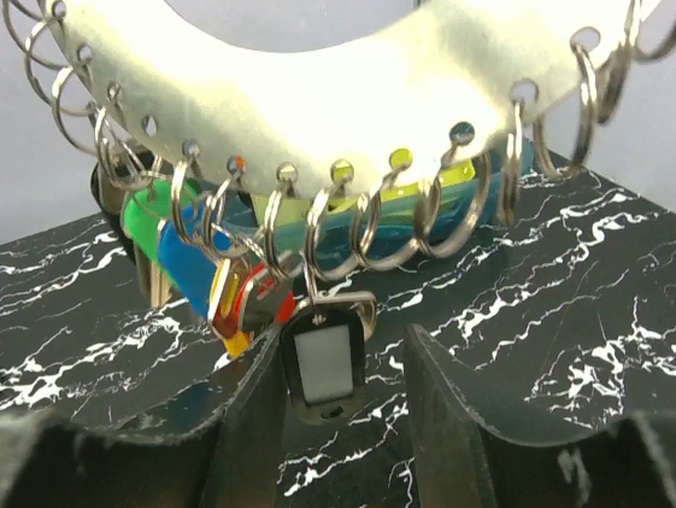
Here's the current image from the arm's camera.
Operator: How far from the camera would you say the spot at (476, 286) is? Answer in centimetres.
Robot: Approximately 47 cm.
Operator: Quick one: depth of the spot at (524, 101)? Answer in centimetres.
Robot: Maybe 8 cm.
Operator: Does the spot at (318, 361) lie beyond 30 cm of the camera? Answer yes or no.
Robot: no
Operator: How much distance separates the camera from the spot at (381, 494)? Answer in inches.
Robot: 13 in from the camera.
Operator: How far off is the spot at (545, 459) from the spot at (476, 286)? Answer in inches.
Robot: Just about 17 in.
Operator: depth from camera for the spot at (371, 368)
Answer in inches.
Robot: Estimated at 16 in.
